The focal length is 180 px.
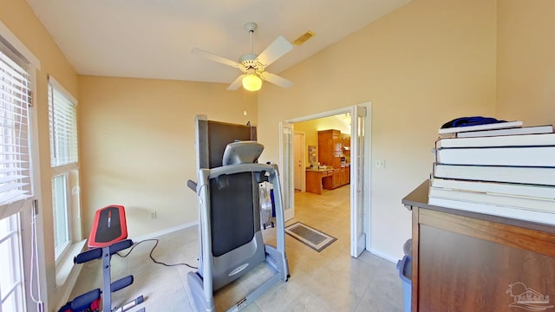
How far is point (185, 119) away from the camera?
3.26 metres

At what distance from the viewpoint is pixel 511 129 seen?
0.63 m

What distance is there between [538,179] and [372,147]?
201 cm

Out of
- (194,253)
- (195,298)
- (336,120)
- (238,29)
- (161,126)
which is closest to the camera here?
(195,298)

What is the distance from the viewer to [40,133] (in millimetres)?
1444

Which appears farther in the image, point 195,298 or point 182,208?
point 182,208

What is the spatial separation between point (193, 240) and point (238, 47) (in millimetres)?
3001

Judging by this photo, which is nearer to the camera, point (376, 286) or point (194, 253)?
point (376, 286)

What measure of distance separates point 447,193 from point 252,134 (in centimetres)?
189

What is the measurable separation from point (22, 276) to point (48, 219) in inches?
19.1

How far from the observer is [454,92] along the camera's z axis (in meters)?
1.84

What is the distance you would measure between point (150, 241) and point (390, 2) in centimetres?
462

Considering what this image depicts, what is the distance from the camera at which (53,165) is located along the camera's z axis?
1809 millimetres

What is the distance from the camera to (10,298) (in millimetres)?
1139

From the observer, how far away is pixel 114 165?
2760 mm

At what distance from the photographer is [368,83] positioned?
247cm

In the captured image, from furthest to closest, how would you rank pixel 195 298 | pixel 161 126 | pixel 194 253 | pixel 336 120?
pixel 336 120 → pixel 161 126 → pixel 194 253 → pixel 195 298

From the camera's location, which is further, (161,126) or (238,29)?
(161,126)

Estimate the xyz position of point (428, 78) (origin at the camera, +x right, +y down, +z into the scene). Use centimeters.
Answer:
(166, -85, 199)

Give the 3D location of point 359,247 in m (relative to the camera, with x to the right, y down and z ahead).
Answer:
(1.11, 1.24, 2.46)

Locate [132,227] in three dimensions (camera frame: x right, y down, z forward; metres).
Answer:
(-2.31, 1.14, 2.88)

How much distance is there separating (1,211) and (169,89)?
101 inches

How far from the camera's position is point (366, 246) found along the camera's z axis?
2.57 m
